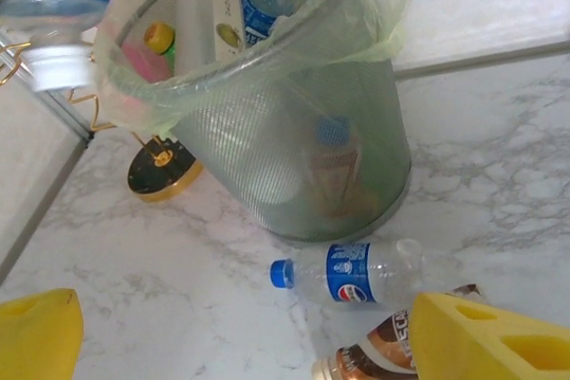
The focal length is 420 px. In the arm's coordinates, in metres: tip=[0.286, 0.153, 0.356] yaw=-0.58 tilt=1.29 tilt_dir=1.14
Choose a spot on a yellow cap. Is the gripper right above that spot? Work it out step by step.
Yellow cap: pixel (160, 35)
Where the gripper would land: below the picture
Error right in the picture ≈ -0.129 m
Error up in the picture ≈ 0.345 m
Picture right, in the arm's axes = (cos(yaw), sin(yaw)) = (cos(-0.58), sin(-0.58)) = (0.836, -0.548)
Picture up, in the arm's axes = (-sin(yaw), cos(yaw)) = (0.548, 0.836)
Move = error right * picture right + error up * picture up = -0.129 * (0.836, -0.548) + 0.345 * (0.548, 0.836) = (0.081, 0.359) m
Goal = tip + move = (0.286, 0.153) + (0.081, 0.359) = (0.367, 0.512) m
Length of the move = sqrt(0.081^2 + 0.359^2) = 0.368 m
Lined up (within 0.02 m)? 0.368 >= 0.02, so no
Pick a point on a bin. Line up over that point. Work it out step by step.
Bin: pixel (293, 123)
Where the gripper would land: below the picture
Error right in the picture ≈ -0.020 m
Error up in the picture ≈ 0.215 m
Picture right, in the arm's axes = (cos(yaw), sin(yaw)) = (cos(-0.58), sin(-0.58)) = (0.836, -0.548)
Picture up, in the arm's axes = (-sin(yaw), cos(yaw)) = (0.548, 0.836)
Move = error right * picture right + error up * picture up = -0.020 * (0.836, -0.548) + 0.215 * (0.548, 0.836) = (0.101, 0.191) m
Goal = tip + move = (0.286, 0.153) + (0.101, 0.191) = (0.387, 0.344) m
Length of the move = sqrt(0.101^2 + 0.191^2) = 0.216 m
Lined up already (within 0.02 m)? 0.216 >= 0.02, so no
